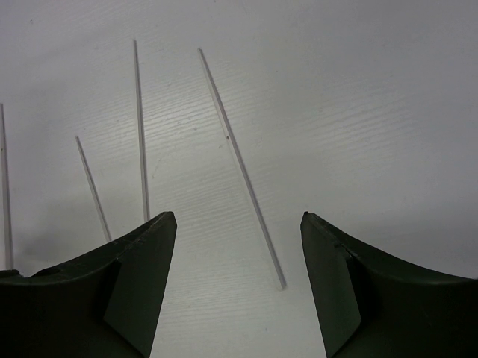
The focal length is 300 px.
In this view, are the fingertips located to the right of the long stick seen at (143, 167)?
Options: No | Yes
Yes
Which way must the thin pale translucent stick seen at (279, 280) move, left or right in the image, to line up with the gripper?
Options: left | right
left
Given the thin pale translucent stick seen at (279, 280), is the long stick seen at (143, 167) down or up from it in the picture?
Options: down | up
up
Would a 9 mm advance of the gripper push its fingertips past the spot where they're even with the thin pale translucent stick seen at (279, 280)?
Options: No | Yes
No
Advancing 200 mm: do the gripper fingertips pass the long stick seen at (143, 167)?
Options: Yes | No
Yes
